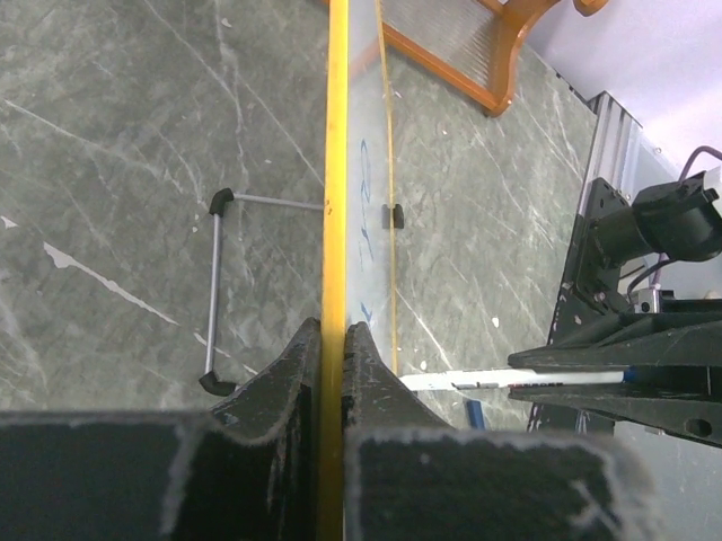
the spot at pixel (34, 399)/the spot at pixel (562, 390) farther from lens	The spot at pixel (34, 399).
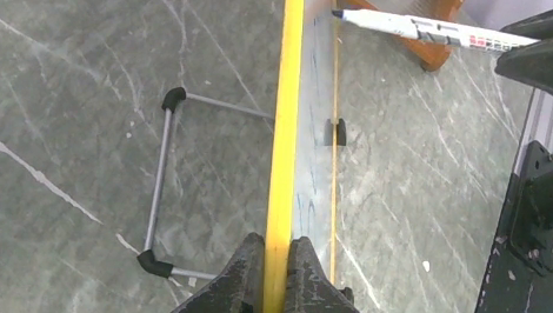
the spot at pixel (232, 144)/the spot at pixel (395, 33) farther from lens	The spot at pixel (232, 144).
